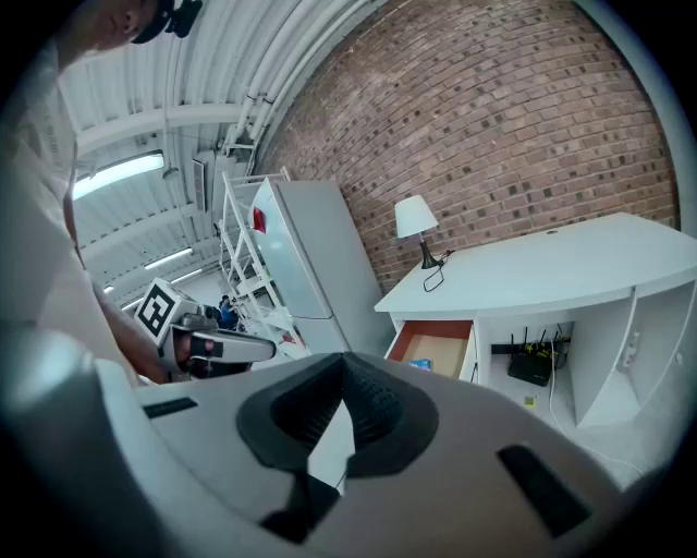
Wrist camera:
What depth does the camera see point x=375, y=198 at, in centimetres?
109.5
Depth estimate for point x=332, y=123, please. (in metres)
1.023
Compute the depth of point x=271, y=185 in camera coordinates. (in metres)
0.785
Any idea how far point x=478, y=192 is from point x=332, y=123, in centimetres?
116.2
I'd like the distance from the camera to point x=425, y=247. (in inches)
32.1
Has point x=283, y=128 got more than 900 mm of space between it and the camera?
Yep
